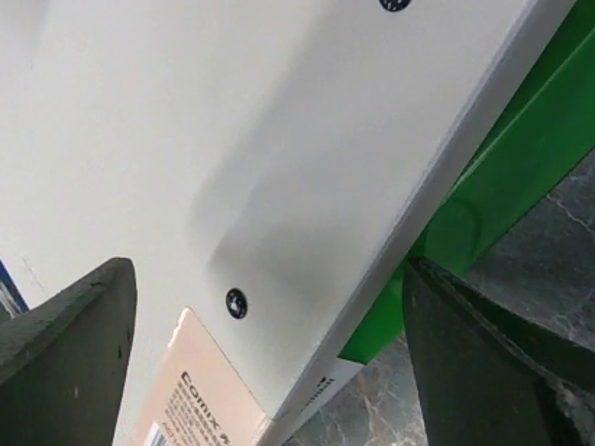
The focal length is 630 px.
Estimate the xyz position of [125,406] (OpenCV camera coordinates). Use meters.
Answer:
(-0.061, 0.065, 0.221)

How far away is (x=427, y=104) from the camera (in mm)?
120

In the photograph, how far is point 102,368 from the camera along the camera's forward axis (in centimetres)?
11.7

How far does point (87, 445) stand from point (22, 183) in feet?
0.535

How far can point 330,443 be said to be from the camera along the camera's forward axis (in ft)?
0.661

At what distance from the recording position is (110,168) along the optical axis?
0.197 m

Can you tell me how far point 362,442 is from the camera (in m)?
0.193

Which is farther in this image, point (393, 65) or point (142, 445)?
point (142, 445)

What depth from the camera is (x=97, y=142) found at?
0.200 metres

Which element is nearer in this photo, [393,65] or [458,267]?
[393,65]

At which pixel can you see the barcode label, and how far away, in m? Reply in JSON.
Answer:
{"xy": [193, 442], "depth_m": 0.197}

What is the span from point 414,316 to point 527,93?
51mm

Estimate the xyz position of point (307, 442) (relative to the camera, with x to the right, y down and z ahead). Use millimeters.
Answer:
(3, 72, 208)

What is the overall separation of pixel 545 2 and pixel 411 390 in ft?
0.360

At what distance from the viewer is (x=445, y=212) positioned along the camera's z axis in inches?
5.43

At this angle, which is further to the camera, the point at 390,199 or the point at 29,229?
the point at 29,229

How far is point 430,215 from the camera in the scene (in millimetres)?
137
